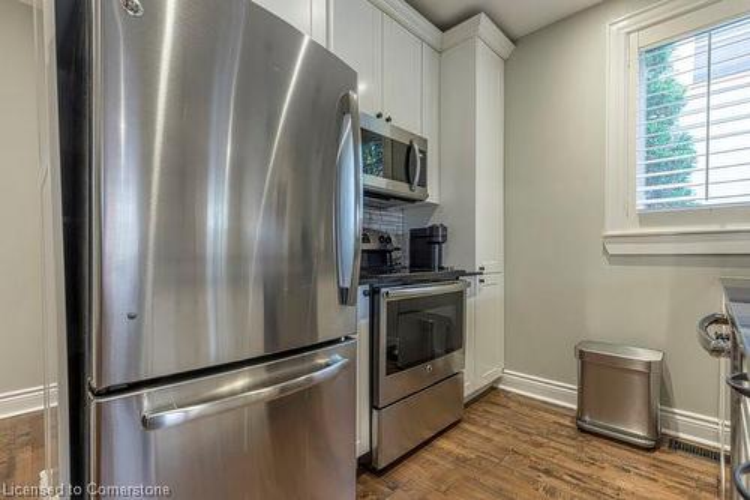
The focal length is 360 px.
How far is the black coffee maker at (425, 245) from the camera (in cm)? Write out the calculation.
Opposite edges: (428, 225), (428, 271)
Physical span: about 28.8 cm
Span in pixels = 271 - 225 = 46 px
Depth = focal length * physical span / span in pixels = 360 * 28.8 / 46 = 225.4 cm
